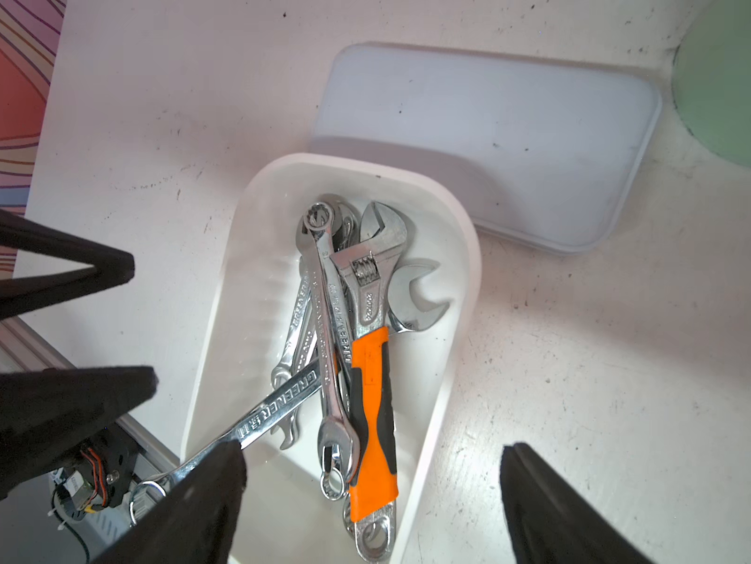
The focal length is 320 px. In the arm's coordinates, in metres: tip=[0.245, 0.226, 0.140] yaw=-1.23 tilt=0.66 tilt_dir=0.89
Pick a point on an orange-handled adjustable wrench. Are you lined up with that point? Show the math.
Orange-handled adjustable wrench: at (371, 365)
Going straight down, the gripper lands at: (437, 400)
Gap right in the image ≈ -0.046 m
Gap up in the image ≈ 0.010 m
Image right, in the arm's axes = (cos(yaw), sin(yaw)) = (cos(-1.23), sin(-1.23)) = (0.334, -0.942)
Image up, in the arm's axes = (-sin(yaw), cos(yaw)) = (0.942, 0.334)
Move = gap right · image right + gap up · image up = -0.046 · (0.334, -0.942) + 0.010 · (0.942, 0.334) = (-0.006, 0.047) m
New position = tip + move = (0.245, 0.226) + (-0.006, 0.047) = (0.239, 0.273) m
Distance to move = √((-0.006)² + 0.047²) = 0.047 m
Lined up (within 0.02 m)? 0.047 ≥ 0.02, so no
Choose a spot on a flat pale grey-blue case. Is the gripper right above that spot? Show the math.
Flat pale grey-blue case: at (479, 146)
Going straight down, the gripper lands at: (437, 400)
Gap right in the image ≈ 0.021 m
Gap up in the image ≈ 0.137 m
Image right, in the arm's axes = (cos(yaw), sin(yaw)) = (cos(-1.23), sin(-1.23)) = (0.334, -0.942)
Image up, in the arm's axes = (-sin(yaw), cos(yaw)) = (0.942, 0.334)
Move = gap right · image right + gap up · image up = 0.021 · (0.334, -0.942) + 0.137 · (0.942, 0.334) = (0.136, 0.026) m
New position = tip + move = (0.245, 0.226) + (0.136, 0.026) = (0.381, 0.252) m
Distance to move = √(0.136² + 0.026²) = 0.138 m
Lined up (within 0.02 m)? 0.138 ≥ 0.02, so no
